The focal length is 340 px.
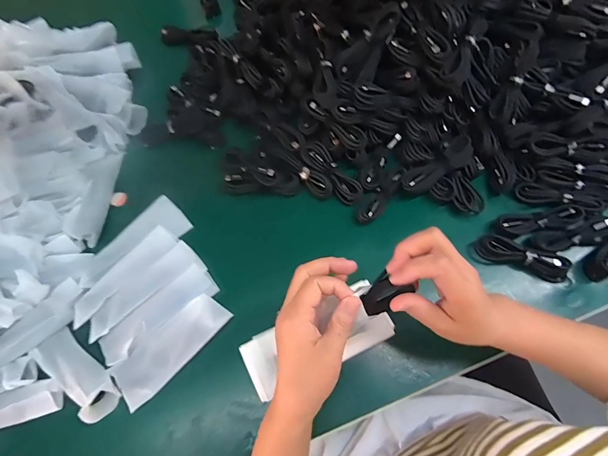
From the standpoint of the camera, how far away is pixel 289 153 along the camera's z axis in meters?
0.52

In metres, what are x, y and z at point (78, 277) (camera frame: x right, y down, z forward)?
(-0.293, 0.065, 0.473)

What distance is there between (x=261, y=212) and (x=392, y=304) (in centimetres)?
31.9

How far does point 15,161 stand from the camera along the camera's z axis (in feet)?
1.58

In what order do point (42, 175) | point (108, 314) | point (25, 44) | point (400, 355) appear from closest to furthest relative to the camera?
point (400, 355) → point (108, 314) → point (42, 175) → point (25, 44)

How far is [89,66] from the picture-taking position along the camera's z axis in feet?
1.97

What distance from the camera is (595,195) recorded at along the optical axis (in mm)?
445

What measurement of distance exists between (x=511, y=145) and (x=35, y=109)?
692 mm

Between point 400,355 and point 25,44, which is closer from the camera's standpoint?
point 400,355

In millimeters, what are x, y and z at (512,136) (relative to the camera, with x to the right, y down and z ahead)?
(299, -131, 469)

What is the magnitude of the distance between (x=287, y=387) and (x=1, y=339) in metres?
0.39

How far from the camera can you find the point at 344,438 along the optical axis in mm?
480

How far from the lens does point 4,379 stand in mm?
437

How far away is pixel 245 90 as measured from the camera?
1.771ft

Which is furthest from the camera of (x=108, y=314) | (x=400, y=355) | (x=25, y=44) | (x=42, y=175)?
(x=25, y=44)

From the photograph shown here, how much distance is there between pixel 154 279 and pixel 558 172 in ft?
1.88

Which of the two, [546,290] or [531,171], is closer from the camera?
[546,290]

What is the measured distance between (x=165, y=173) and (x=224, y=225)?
125 mm

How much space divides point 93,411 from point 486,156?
23.68 inches

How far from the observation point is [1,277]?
0.45 metres

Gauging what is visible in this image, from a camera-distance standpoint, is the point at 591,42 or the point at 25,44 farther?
the point at 25,44

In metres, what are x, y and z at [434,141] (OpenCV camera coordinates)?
(0.198, -0.131, 0.503)

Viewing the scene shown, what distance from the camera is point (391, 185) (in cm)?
48.5
